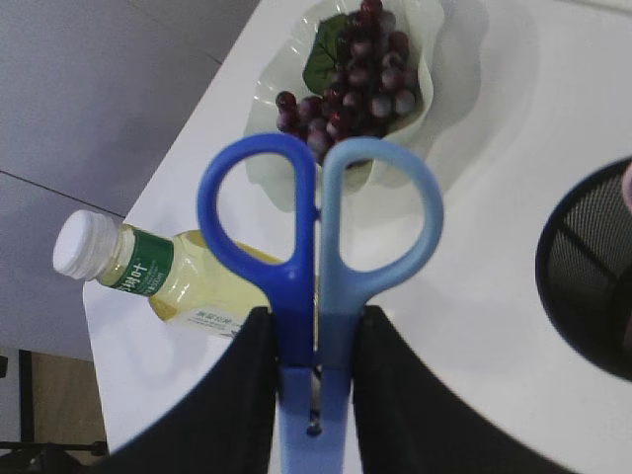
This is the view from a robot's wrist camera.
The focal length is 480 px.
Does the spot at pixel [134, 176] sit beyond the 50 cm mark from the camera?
yes
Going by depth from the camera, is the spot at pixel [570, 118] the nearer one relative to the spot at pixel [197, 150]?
yes
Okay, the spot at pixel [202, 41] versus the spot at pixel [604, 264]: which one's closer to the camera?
the spot at pixel [604, 264]
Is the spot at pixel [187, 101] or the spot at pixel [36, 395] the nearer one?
the spot at pixel [187, 101]
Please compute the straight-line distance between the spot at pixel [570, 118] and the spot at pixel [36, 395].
285.1 cm
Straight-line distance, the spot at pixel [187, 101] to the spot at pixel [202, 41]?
13.0 cm
